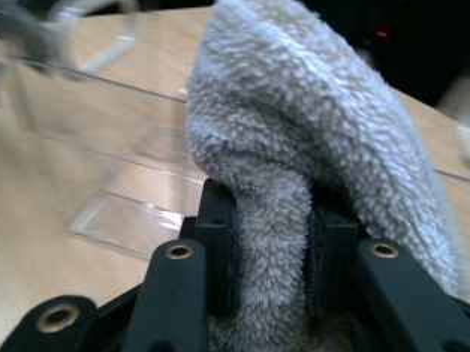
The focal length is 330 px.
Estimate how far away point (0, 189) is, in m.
0.235
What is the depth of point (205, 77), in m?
0.078
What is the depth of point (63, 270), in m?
0.198
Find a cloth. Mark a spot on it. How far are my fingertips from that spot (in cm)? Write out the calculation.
Where the fingertips would meet: at (261, 194), depth ~ 11.2 cm
Cloth: at (294, 108), depth ~ 7.4 cm
Forward = object depth - fingertip depth = 7.4 - 11.2 = -3.8 cm
Right of the fingertips ~ 0.4 cm
Down from the fingertips ~ -2.2 cm
Straight-line distance = sqrt(forward**2 + right**2 + down**2) = sqrt((-3.8)**2 + 0.4**2 + (-2.2)**2) = 4.4 cm
